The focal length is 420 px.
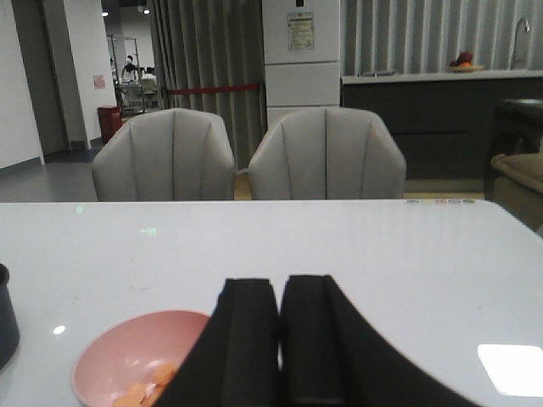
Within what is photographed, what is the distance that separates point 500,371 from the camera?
403mm

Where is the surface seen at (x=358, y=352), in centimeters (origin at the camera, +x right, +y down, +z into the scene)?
(1.8, 3.2, 8.3)

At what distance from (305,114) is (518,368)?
1060 millimetres

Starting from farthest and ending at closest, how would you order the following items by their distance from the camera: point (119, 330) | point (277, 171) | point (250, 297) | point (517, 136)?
point (517, 136), point (277, 171), point (119, 330), point (250, 297)

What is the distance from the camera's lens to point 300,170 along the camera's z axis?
4.409 feet

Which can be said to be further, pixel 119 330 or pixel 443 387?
pixel 119 330

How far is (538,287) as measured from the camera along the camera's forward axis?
21.48 inches

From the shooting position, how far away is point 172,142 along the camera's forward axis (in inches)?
57.18

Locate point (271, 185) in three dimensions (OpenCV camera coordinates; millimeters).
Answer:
(6, -26, 1292)

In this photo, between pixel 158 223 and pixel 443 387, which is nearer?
pixel 443 387

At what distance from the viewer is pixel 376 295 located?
1.792 ft

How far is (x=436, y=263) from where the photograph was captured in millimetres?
623

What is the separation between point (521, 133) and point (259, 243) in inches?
61.71

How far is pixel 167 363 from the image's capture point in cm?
41.5

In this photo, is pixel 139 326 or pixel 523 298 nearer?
pixel 139 326

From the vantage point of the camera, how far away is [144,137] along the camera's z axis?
1.44m

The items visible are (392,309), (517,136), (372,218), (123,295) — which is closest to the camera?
(392,309)

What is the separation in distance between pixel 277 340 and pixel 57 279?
0.62 metres

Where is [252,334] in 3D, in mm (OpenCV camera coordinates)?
(-4, 32, 94)

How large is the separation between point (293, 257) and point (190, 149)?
0.85 m

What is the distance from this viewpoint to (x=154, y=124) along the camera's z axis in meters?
1.45

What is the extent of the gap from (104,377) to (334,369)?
374mm

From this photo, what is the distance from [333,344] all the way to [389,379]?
1.9cm
